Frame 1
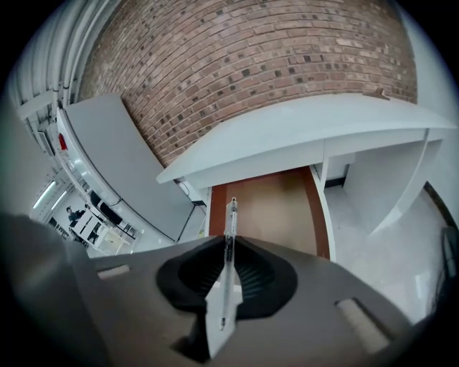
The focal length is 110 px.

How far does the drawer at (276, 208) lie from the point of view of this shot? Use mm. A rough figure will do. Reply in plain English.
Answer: 309 millimetres or so.
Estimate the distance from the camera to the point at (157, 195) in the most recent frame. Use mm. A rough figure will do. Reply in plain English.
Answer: About 889 millimetres.
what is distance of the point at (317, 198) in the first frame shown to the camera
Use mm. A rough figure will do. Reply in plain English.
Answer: The depth is 218 millimetres.
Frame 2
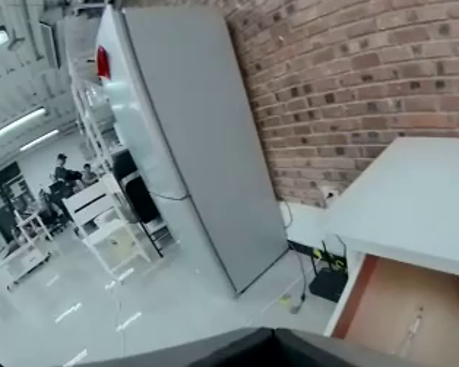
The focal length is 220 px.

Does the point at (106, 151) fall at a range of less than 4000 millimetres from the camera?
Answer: yes
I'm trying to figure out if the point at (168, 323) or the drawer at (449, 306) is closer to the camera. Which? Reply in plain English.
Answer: The drawer at (449, 306) is nearer the lens.
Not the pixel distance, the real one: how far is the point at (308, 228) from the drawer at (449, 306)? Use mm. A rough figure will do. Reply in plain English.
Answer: About 1003 millimetres.
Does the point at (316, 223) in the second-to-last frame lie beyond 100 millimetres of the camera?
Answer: yes
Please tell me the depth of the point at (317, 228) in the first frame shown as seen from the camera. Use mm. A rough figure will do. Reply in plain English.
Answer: It's about 219 millimetres away.
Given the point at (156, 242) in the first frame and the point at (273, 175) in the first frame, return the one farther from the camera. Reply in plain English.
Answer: That would be the point at (156, 242) in the first frame.
